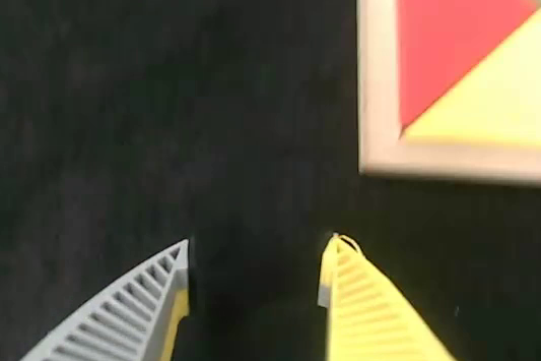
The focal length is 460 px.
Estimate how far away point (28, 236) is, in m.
0.140
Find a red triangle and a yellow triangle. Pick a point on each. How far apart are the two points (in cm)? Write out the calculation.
Red triangle: at (461, 5), depth ≈ 15.7 cm
Yellow triangle: at (501, 104), depth ≈ 15.3 cm
Difference in the image plane ≈ 3.6 cm
Depth difference = 15.7 - 15.3 = 0.4 cm
Straight-line distance = √(difference in the image plane² + depth difference²) = √(3.6² + 0.4²) = 3.6 cm
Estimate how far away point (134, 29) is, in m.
0.152
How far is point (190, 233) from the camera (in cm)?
14.3
